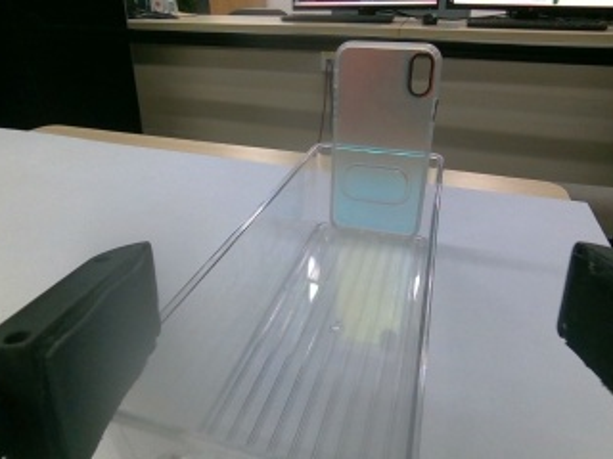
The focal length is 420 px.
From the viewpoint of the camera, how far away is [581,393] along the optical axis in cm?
20.9

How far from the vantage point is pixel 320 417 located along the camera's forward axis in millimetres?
202

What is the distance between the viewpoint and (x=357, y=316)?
0.263 metres

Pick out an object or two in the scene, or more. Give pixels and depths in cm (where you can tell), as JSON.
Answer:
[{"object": "translucent phone case", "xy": [387, 134], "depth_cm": 30.9}, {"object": "clear tray", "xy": [244, 234]}]

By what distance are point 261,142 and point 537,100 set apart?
3.295ft

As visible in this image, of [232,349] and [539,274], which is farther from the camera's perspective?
[539,274]

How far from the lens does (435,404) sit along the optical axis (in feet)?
0.677

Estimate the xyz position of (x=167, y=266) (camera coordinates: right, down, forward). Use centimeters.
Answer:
(-10.3, 2.8, 31.3)

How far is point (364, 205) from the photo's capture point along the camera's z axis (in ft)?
1.111

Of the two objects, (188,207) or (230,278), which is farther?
(188,207)

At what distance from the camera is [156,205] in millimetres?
398

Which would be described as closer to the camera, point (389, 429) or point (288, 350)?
point (389, 429)

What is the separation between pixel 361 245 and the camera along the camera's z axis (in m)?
0.331

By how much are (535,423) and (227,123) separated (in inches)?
64.18

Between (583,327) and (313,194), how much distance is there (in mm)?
259

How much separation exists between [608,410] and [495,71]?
137.5 centimetres

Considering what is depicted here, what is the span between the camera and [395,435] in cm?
19.3

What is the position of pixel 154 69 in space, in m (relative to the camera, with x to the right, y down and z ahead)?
(-0.596, -0.628, 1.643)
